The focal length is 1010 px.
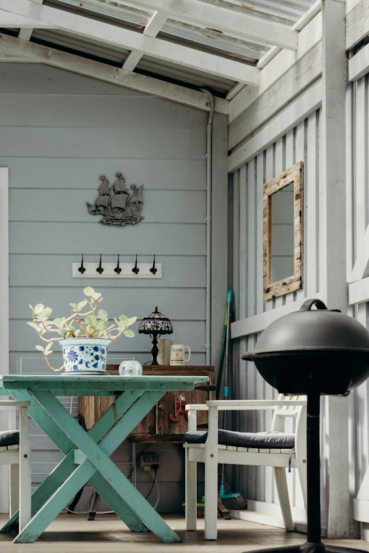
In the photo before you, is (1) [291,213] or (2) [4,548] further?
(1) [291,213]

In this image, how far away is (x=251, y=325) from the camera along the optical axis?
6685 mm

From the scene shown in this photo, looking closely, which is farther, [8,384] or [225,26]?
[225,26]

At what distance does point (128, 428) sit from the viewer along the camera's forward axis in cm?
471

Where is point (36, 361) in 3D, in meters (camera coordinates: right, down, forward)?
(-1.02, 0.59, 6.96)

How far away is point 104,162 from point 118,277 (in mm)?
825

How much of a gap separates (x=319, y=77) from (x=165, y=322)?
2102 mm

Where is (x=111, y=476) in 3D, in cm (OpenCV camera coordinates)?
(-33, 92, 461)

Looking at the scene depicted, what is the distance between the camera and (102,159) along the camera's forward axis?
7.22 meters

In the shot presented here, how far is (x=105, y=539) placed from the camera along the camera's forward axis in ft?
15.9

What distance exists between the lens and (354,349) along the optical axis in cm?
382

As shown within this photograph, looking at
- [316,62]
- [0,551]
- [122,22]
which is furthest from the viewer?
[122,22]

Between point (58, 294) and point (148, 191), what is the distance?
97cm

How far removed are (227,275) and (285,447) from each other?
255cm

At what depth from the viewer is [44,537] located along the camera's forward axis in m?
5.01

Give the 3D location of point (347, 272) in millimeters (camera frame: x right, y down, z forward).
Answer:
(836, -20, 5235)

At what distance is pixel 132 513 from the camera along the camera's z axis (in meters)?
5.10

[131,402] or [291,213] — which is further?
[291,213]

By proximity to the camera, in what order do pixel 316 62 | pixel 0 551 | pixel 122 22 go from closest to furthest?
pixel 0 551
pixel 316 62
pixel 122 22

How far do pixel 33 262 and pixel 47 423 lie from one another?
2039 mm

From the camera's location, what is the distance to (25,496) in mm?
4678

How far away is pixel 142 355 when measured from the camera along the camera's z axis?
7105 millimetres

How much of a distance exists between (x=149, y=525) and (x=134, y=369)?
85cm
